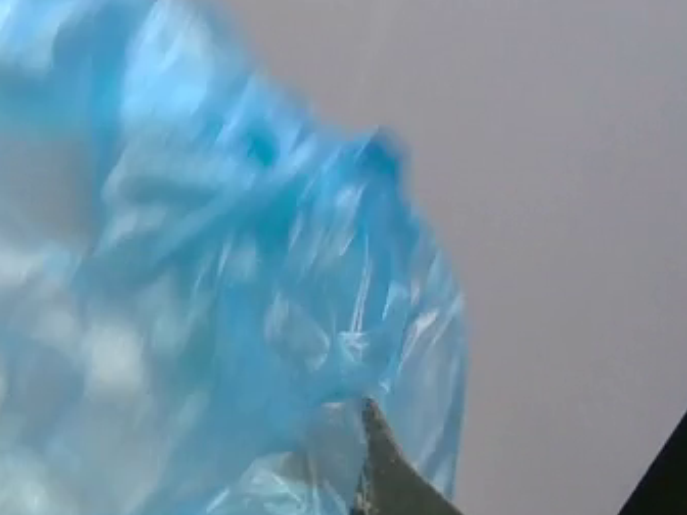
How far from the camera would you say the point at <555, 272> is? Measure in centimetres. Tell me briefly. Looks like 54.4cm.
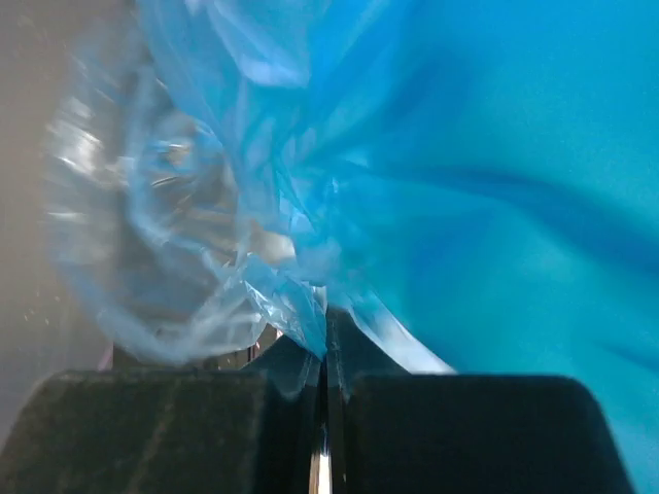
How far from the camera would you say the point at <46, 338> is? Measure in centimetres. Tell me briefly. Looks like 34.8cm.
